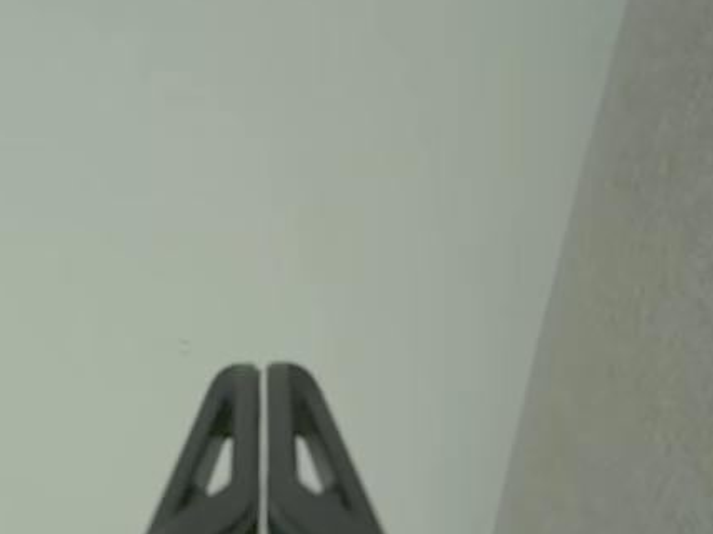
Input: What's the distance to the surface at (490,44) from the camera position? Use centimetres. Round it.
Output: 60 cm
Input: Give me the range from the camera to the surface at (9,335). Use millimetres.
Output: 686 mm
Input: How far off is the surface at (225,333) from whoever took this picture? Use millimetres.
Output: 706 mm
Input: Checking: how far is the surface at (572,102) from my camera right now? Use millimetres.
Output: 624 mm
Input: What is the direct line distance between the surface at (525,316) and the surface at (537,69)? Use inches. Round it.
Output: 8 in
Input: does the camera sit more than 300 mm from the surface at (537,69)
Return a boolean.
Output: True
